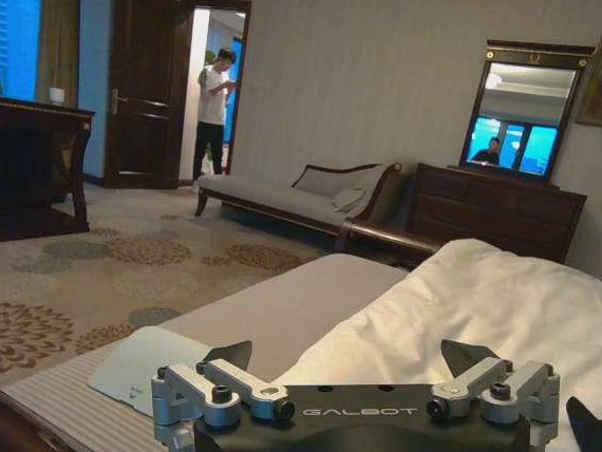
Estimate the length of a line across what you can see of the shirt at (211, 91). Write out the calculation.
Physical span ~ 54.0 cm
Edge pixels: (209, 123), (214, 70)
Span in the image = sqrt((214 - 209)**2 + (123 - 70)**2) = 53 px
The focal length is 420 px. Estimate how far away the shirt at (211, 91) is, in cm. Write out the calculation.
Depth = focal length * physical span / span in the image = 420 * 54.0 / 53 = 427.9 cm
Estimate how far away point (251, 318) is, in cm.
108.5
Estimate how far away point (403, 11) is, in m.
3.51
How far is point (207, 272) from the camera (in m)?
2.56
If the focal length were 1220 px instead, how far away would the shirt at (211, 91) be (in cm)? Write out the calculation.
Depth = focal length * physical span / span in the image = 1220 * 54.0 / 53 = 1243.0 cm
